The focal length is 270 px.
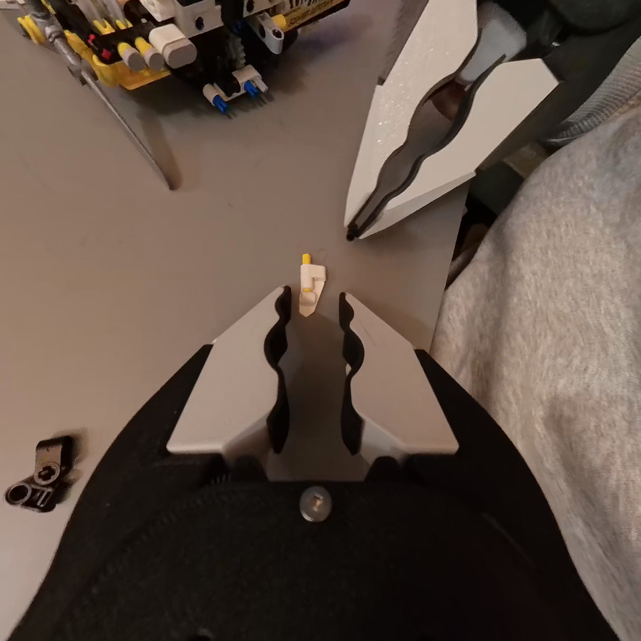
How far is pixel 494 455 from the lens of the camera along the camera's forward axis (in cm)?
6.2

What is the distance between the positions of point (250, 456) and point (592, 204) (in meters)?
0.232

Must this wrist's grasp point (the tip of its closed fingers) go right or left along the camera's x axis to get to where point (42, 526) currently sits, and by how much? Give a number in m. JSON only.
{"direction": "left", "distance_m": 0.103}

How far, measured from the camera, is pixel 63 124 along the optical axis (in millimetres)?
136

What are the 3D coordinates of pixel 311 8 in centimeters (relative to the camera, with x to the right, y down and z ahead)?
(-0.6, -20.2, 17.4)

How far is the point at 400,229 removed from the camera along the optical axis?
7.75 inches

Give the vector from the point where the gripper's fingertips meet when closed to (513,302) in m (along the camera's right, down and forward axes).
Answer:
(0.119, 0.003, 0.013)

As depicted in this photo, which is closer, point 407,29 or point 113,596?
point 113,596

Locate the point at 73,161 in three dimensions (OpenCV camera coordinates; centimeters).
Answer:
(-12.3, -7.9, 13.4)

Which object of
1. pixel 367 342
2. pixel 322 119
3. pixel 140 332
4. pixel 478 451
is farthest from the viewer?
pixel 322 119

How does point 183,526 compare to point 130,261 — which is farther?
point 130,261

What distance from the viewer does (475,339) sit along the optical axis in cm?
17.1

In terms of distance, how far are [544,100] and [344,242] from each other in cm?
11.0

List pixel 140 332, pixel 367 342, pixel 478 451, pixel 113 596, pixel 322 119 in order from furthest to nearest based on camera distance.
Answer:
pixel 322 119 → pixel 140 332 → pixel 367 342 → pixel 478 451 → pixel 113 596

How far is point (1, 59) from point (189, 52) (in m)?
0.098

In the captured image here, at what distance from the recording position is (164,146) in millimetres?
152

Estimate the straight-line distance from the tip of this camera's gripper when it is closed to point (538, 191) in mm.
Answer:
177

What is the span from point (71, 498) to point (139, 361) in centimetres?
5.6

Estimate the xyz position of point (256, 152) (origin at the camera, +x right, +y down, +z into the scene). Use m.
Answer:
(-0.041, -0.107, 0.171)

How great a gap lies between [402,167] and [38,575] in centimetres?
29.4

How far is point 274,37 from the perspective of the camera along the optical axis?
15.0cm

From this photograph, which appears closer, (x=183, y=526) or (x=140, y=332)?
(x=183, y=526)

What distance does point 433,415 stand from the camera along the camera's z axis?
0.234 feet

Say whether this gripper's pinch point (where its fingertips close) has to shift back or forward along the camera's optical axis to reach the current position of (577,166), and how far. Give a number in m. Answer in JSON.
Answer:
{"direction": "forward", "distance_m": 0.027}

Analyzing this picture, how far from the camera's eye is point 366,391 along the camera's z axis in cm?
7.8

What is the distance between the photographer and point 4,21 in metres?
0.139

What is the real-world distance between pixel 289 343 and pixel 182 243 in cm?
7.7
